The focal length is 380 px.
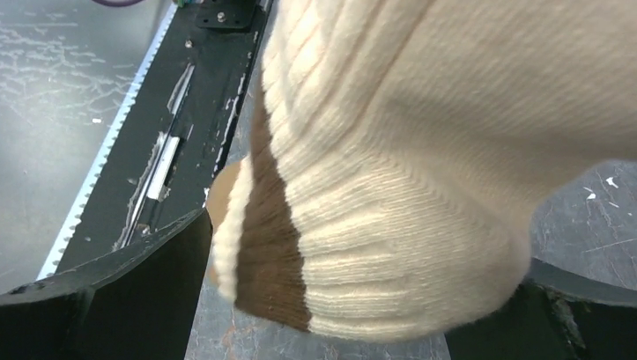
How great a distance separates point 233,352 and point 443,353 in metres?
0.155

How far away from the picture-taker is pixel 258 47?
1.469 feet

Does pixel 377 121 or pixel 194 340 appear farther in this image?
pixel 194 340

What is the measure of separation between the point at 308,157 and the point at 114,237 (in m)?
0.316

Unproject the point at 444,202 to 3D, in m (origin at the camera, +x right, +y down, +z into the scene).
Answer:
(0.023, 0.004, 0.069)

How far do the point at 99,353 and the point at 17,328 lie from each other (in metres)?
0.023

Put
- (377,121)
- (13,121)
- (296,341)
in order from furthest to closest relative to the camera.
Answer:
1. (13,121)
2. (296,341)
3. (377,121)

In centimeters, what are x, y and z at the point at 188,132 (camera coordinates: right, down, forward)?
(-13.2, -4.9, 38.7)

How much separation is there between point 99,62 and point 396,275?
487 millimetres

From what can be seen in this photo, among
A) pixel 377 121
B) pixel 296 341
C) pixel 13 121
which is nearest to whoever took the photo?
pixel 377 121

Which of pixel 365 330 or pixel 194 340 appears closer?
pixel 365 330

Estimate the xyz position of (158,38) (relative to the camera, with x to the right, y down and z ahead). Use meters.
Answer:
(-0.195, -0.173, 0.460)

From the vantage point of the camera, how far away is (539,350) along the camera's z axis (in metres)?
0.071

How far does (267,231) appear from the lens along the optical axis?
0.093 meters

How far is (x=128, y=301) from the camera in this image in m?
0.086

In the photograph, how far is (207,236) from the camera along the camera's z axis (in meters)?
0.143

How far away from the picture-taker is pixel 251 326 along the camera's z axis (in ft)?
0.964

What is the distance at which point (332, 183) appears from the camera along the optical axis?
0.076m

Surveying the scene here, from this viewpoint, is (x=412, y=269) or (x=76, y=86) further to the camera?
(x=76, y=86)

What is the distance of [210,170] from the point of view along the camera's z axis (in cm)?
36.5

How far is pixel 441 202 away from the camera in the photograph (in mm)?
69

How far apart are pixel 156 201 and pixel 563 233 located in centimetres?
35.5

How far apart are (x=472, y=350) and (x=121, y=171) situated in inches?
14.06
